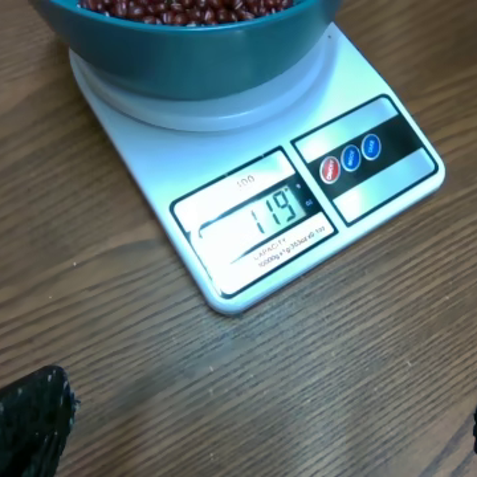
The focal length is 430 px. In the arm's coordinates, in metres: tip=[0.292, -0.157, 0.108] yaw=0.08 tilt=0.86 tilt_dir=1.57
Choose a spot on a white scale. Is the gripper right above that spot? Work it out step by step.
White scale: pixel (277, 167)
Where the gripper would land: (258, 406)
Error right in the picture ≈ 0.006 m
Error up in the picture ≈ 0.117 m
Picture right, in the arm's axes = (cos(yaw), sin(yaw)) = (cos(0.08), sin(0.08)) = (0.997, 0.080)
Picture up, in the arm's axes = (-sin(yaw), cos(yaw)) = (-0.080, 0.997)
Move = error right × picture right + error up × picture up = 0.006 × (0.997, 0.080) + 0.117 × (-0.080, 0.997) = (-0.003, 0.117) m
Goal = tip + move = (0.292, -0.157) + (-0.003, 0.117) = (0.289, -0.040) m
Distance to move = √((-0.003)² + 0.117²) = 0.117 m
Lined up (within 0.02 m)? 0.117 ≥ 0.02, so no
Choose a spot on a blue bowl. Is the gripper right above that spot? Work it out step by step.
Blue bowl: pixel (168, 61)
Where the gripper would land: (258, 406)
Error right in the picture ≈ -0.041 m
Error up in the picture ≈ 0.122 m
Picture right, in the arm's axes = (cos(yaw), sin(yaw)) = (cos(0.08), sin(0.08)) = (0.997, 0.080)
Picture up, in the arm's axes = (-sin(yaw), cos(yaw)) = (-0.080, 0.997)
Move = error right × picture right + error up × picture up = -0.041 × (0.997, 0.080) + 0.122 × (-0.080, 0.997) = (-0.051, 0.118) m
Goal = tip + move = (0.292, -0.157) + (-0.051, 0.118) = (0.241, -0.039) m
Distance to move = √((-0.051)² + 0.118²) = 0.129 m
Lined up (within 0.02 m)? 0.129 ≥ 0.02, so no
